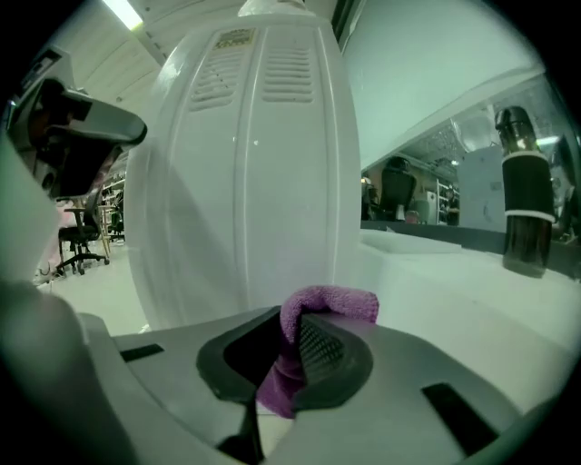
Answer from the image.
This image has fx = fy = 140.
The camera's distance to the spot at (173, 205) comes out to 5 inches.
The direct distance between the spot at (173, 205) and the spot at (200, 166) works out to 2 inches.
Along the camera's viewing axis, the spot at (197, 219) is 5 inches out.
